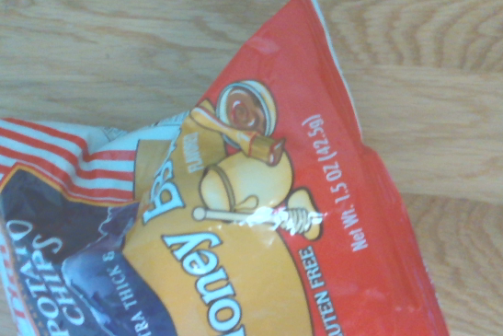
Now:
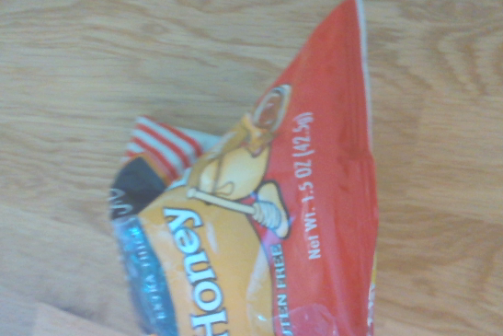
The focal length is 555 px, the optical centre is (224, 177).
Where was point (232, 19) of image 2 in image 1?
out of view
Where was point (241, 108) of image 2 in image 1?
[127, 88]
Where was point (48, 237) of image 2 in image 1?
out of view
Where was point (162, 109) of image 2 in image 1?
[32, 92]
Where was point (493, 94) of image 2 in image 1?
[387, 62]
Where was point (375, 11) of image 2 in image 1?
out of view
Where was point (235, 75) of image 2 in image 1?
[119, 52]
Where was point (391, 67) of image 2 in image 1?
hidden
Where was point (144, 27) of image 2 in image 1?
[5, 0]
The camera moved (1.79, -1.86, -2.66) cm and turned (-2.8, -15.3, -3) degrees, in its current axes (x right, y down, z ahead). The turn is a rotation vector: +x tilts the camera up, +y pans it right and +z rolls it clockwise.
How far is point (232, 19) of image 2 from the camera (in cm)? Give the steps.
Match in image 1: out of view, so can't triangulate
Estimated depth ≈ 27.9 cm
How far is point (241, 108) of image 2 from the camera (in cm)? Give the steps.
Match in image 1: (127, 88)
Lens distortion: small
Without the rotation = (127, 88) rotated by (2.8, 15.3, 3) degrees = (282, 60)
Shift in y = 60 - 108 = -48 px
Pixels from centre = 60 - 177 = -117 px
Depth = (focal length · move down - pixels from centre · move ahead) / shift = (555 · (-1.86) - (-117) · (-2.66)) / (-48) = (-1032.3 - 311.22) / (-48) = -1343.52 / (-48) = 28.0 cm
